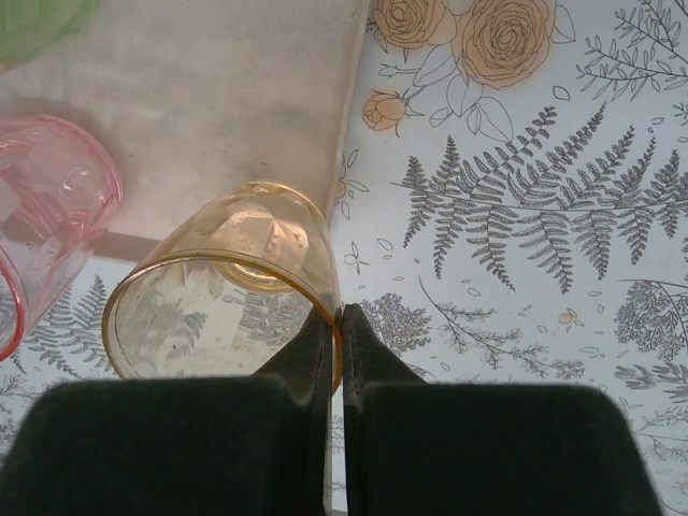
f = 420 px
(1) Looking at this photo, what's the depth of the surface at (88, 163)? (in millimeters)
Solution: 201 mm
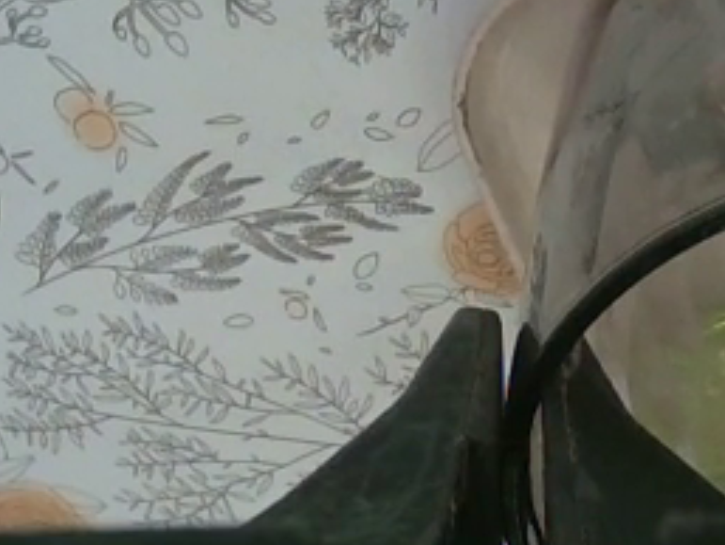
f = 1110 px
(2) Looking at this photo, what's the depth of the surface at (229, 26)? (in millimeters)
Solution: 263 mm
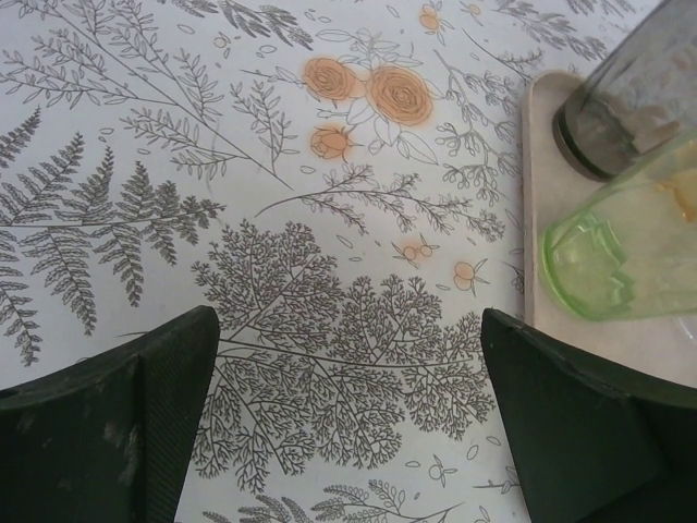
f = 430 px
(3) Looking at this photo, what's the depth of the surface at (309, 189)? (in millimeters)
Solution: 200 mm
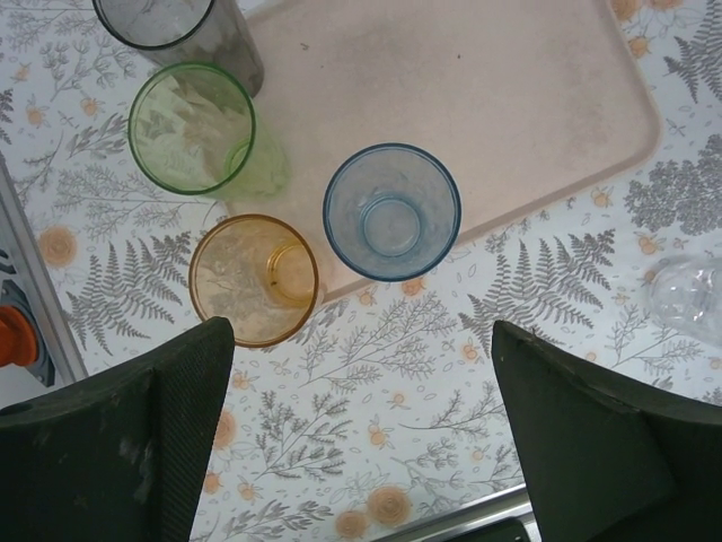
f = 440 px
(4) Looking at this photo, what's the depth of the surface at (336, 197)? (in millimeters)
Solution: 279 mm
